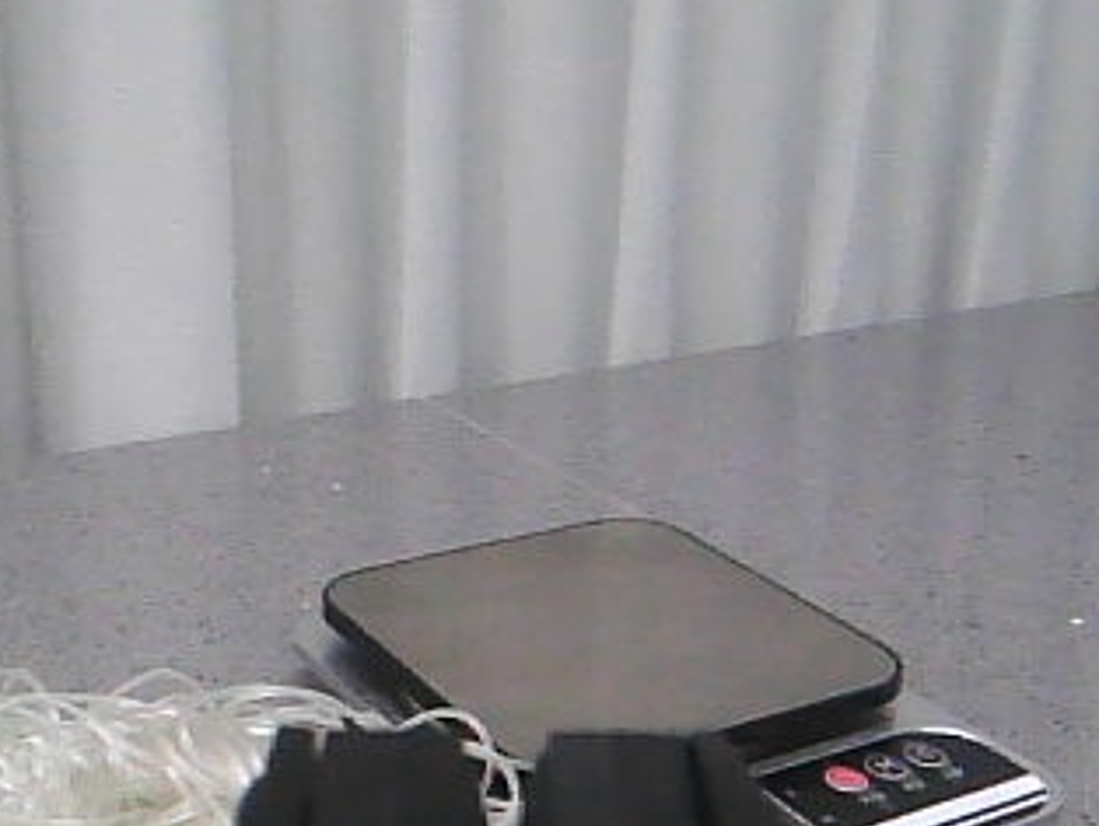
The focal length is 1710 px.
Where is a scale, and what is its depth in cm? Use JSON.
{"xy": [883, 813], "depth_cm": 44.9}
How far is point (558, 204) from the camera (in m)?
0.892
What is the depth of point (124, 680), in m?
0.564
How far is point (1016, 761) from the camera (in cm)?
48.0
